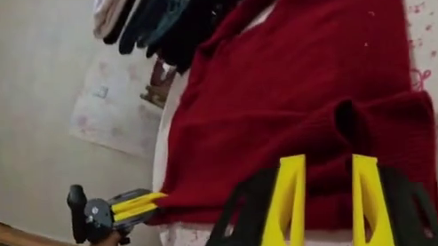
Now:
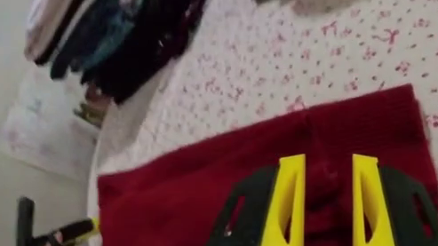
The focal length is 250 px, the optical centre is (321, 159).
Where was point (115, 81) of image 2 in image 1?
[176, 52]
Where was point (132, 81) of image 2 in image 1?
[192, 48]
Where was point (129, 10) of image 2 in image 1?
out of view
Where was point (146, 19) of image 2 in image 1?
out of view
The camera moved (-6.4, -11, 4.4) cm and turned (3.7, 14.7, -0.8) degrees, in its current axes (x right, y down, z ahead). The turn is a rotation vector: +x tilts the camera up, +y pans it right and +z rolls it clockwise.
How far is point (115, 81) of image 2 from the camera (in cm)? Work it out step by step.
In image 1: (176, 52)
Lens distortion: too large to triangulate
Depth by eye ≈ 54.8 cm
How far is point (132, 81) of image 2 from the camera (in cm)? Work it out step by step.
In image 1: (192, 48)
Lens distortion: too large to triangulate
Depth by eye ≈ 56.6 cm
